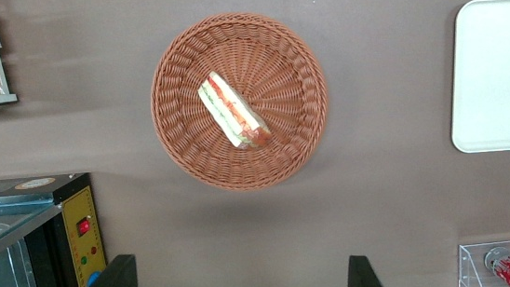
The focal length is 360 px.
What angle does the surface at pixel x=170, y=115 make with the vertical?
roughly 34°

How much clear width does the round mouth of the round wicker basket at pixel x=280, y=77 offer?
roughly 0.27 m

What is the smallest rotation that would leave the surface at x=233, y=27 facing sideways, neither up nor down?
roughly 30°

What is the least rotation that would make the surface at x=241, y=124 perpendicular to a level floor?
roughly 50°

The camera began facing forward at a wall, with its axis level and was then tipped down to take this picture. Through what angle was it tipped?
roughly 78°

